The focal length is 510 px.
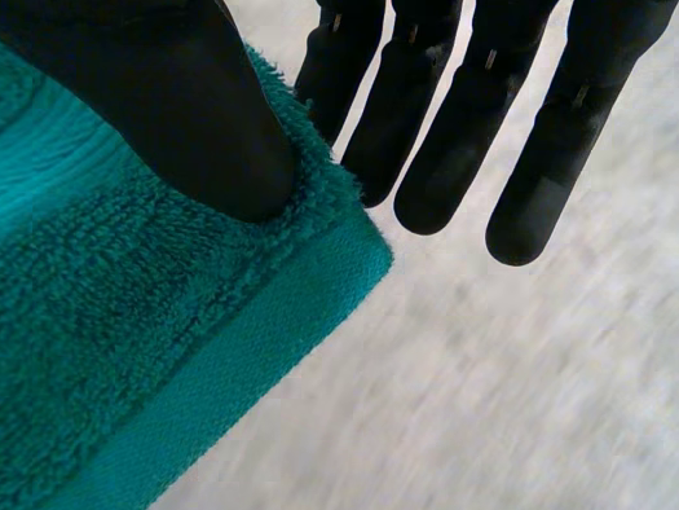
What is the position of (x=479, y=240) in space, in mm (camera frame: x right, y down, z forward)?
(161, -17, 582)

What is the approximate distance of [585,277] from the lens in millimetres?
599

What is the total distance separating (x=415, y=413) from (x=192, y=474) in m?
0.22

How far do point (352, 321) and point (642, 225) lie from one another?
1.315 feet

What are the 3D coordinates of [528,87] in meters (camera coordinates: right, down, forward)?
(0.247, -0.220, 0.654)

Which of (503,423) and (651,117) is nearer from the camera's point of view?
(503,423)

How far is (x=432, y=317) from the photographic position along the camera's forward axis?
549mm

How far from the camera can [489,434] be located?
1.737ft

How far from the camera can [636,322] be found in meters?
0.60

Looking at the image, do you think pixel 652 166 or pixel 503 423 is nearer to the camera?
pixel 503 423

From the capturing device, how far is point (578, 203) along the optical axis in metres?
0.62

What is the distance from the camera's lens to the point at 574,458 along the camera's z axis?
0.54m

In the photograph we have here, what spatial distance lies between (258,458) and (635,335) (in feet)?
1.49

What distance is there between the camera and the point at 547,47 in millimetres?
676

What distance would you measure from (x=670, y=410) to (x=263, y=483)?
46.8 centimetres

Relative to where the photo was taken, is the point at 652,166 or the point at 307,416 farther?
the point at 652,166

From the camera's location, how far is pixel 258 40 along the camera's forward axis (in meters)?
0.59

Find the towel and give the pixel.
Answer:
[105,383]
